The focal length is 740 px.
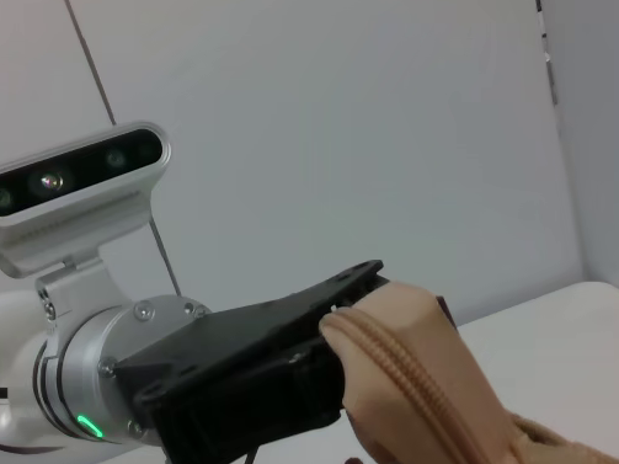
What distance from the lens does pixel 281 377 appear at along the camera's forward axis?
185 millimetres

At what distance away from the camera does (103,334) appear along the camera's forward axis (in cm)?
26.7

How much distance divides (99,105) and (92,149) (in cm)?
37.6

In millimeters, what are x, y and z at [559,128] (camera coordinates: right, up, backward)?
(243, 100, -731)

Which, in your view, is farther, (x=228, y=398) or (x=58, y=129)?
(x=58, y=129)

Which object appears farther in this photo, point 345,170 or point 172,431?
point 345,170

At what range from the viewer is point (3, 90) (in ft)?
2.028

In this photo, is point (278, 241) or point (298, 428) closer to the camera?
point (298, 428)

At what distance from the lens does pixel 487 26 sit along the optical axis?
69.5 centimetres

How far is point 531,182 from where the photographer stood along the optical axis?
0.753 meters

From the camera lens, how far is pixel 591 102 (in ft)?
2.190

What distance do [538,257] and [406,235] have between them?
0.489 feet

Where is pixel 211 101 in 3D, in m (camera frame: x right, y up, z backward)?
(-0.087, 0.115, -0.660)

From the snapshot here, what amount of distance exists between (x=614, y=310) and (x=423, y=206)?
20.4 centimetres

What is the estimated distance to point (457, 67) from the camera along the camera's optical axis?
0.700 meters

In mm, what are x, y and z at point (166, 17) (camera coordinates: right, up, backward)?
(-120, 180, -630)

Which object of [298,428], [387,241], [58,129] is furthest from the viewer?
[387,241]

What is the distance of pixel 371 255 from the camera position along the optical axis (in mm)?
738

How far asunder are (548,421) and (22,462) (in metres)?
0.482

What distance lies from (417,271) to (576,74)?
236 millimetres

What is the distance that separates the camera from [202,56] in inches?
25.45

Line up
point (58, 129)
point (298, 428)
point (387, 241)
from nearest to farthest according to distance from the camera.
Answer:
point (298, 428)
point (58, 129)
point (387, 241)

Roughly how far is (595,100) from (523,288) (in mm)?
216
